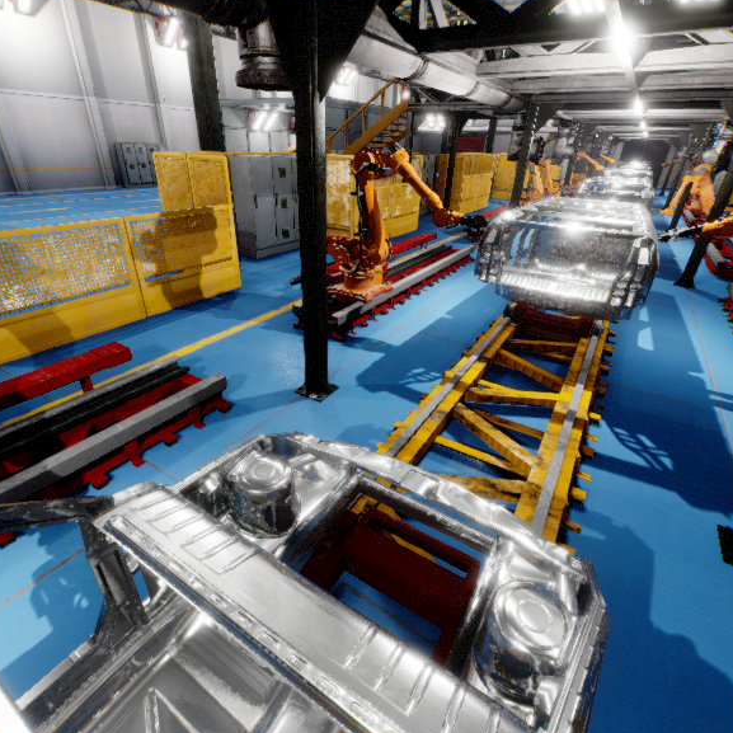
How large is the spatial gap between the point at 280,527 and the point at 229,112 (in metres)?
29.0

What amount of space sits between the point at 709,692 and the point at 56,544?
406cm

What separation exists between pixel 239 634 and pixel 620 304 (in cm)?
468

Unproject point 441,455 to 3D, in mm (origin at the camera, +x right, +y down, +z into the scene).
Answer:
(691, 825, 3770)

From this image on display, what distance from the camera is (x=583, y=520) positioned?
10.4 ft

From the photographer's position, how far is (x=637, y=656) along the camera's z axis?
7.62ft

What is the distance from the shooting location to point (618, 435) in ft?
13.6

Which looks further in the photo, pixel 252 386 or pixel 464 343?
pixel 464 343

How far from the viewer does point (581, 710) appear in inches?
43.9

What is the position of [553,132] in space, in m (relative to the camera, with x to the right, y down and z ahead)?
(16.57, -20.77, 36.75)

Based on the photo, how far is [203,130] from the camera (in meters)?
9.57

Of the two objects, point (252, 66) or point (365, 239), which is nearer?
point (252, 66)

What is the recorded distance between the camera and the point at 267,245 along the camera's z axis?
991 cm

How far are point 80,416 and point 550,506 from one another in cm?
398

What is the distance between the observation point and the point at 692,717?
6.83 feet

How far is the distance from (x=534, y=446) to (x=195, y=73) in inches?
412

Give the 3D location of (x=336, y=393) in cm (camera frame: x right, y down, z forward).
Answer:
(-35, 31, 464)

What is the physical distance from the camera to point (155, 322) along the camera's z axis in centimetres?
623

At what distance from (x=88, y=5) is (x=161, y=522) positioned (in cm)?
2772

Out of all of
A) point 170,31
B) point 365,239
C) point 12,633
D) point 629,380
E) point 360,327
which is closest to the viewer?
point 12,633

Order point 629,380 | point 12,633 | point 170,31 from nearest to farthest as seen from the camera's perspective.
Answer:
point 12,633
point 629,380
point 170,31

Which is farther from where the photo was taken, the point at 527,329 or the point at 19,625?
the point at 527,329

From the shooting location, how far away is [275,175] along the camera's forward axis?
31.2 feet
